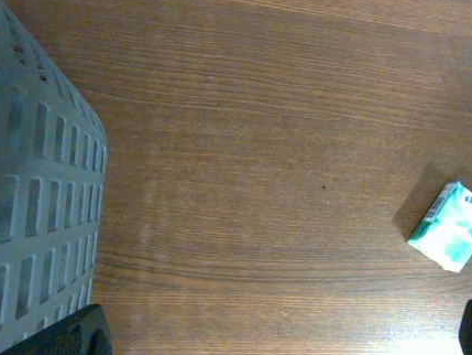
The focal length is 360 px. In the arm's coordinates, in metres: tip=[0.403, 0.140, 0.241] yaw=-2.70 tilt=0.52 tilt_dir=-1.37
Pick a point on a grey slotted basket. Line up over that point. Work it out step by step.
Grey slotted basket: pixel (20, 144)
Where the gripper would land: (250, 242)
Offset right in the image ≈ -0.104 m
Offset up in the image ≈ 0.056 m
Image right, in the arm's axes = (cos(yaw), sin(yaw)) = (cos(-2.70), sin(-2.70)) = (-0.904, -0.427)
Image up, in the arm's axes = (-sin(yaw), cos(yaw)) = (0.427, -0.904)
Move = offset right × image right + offset up × image up = -0.104 × (-0.904, -0.427) + 0.056 × (0.427, -0.904) = (0.118, -0.006) m
Target = tip + move = (0.403, 0.140) + (0.118, -0.006) = (0.521, 0.134) m
Distance to move = √(0.118² + (-0.006)²) = 0.118 m
Lined up before moving (within 0.02 m)? 0.118 ≥ 0.02, so no
